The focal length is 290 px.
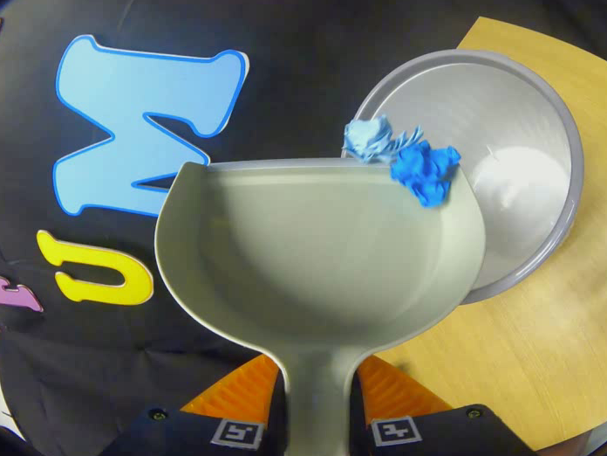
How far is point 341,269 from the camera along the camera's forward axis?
160mm

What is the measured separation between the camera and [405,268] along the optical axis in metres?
0.16

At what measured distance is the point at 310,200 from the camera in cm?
17.7

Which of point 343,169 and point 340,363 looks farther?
point 343,169

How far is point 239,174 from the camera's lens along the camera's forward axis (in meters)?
0.19

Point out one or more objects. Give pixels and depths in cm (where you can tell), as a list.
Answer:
- open white garbage bin (513, 169)
- pale grey dustpan (312, 247): 16.7 cm

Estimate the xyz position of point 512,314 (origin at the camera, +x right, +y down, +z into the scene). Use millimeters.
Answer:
(314, 138, 328)

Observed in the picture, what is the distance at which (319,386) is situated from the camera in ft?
0.33

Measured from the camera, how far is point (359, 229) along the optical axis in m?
0.17

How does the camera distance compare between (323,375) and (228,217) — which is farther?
(228,217)

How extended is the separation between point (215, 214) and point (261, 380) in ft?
0.39

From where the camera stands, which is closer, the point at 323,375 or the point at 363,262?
the point at 323,375

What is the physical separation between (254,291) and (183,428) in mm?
102

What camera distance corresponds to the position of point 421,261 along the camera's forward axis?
0.16m

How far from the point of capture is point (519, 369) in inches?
11.36

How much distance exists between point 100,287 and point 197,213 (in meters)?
0.54

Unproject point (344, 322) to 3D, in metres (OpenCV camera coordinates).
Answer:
(0.023, 0.058, 0.147)

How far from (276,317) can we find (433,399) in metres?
0.10
